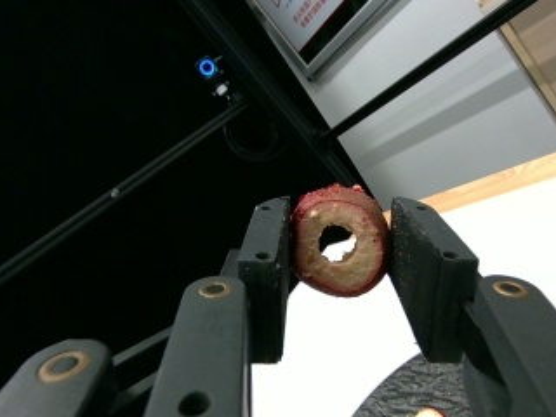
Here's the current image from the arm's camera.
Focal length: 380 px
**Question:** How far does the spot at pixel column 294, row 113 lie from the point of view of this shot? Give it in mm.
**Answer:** 1470 mm

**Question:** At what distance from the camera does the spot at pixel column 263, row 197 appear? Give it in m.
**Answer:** 1.498 m

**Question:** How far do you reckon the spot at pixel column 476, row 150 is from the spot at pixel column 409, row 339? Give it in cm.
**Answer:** 132.9 cm

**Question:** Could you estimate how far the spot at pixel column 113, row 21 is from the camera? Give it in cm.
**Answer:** 133.4 cm

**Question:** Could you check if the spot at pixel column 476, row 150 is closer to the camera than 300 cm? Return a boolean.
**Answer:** true

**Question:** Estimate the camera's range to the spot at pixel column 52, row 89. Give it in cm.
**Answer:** 122.1 cm

